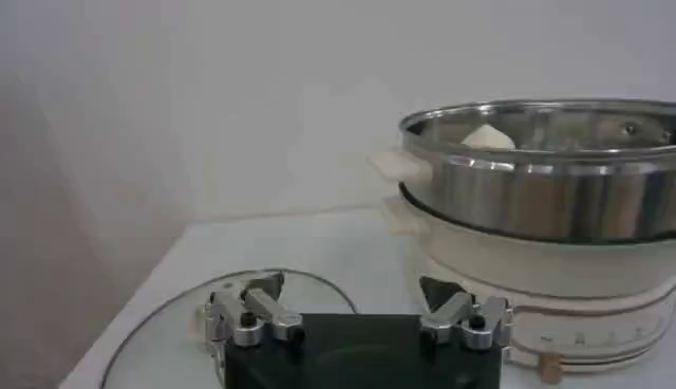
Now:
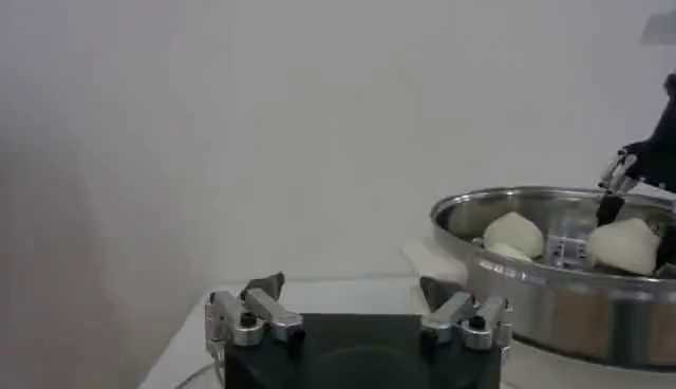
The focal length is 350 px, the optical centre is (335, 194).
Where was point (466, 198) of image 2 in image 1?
[438, 113]
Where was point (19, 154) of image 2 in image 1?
out of view
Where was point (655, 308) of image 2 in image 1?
[613, 181]
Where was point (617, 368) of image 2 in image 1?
[575, 247]
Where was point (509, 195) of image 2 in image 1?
[482, 110]
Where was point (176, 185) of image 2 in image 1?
[141, 123]
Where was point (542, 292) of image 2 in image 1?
[509, 180]
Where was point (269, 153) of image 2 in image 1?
[237, 85]
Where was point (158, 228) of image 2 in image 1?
[127, 171]
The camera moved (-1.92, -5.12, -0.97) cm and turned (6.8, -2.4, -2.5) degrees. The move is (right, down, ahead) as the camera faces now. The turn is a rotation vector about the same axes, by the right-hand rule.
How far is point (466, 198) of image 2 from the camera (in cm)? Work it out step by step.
In image 1: (438, 113)
Lens distortion: small
With the camera's turn undone = (438, 113) rotated by (-6.8, 2.4, 2.5) degrees = (455, 160)
Disparity in y = 160 - 198 = -38 px
Pixels from centre = 160 - 194 = -34 px
Depth = (focal length * move down - pixels from centre * move ahead) / disparity = (350 * (-5.12) - (-34) * (-0.97)) / (-38) = (-1792 - 32.98) / (-38) = -1824.98 / (-38) = 48.0 cm
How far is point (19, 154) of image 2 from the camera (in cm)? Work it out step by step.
In image 1: out of view, so can't triangulate
Depth: about 69.2 cm
